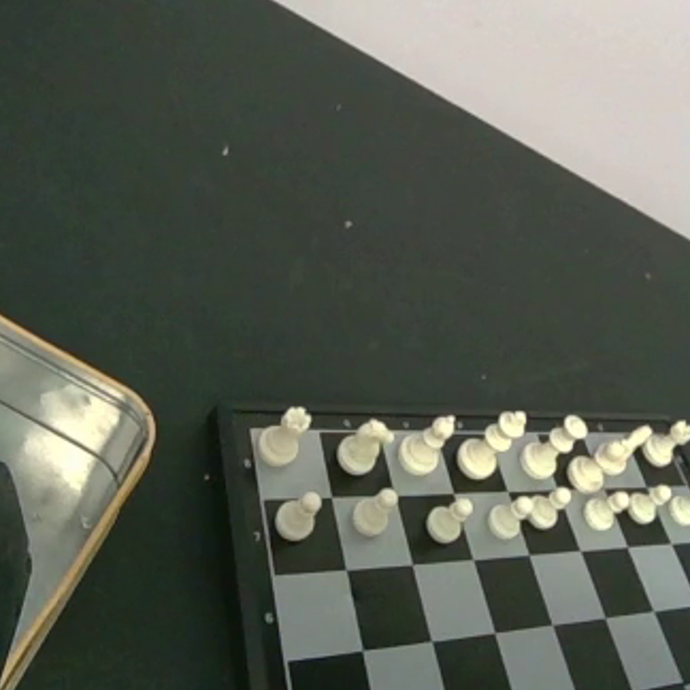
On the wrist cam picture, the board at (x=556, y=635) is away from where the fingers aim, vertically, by 24 centimetres down.
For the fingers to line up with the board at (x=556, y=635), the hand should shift 7 centimetres right.
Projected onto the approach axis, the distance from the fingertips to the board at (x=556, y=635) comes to 18 centimetres.
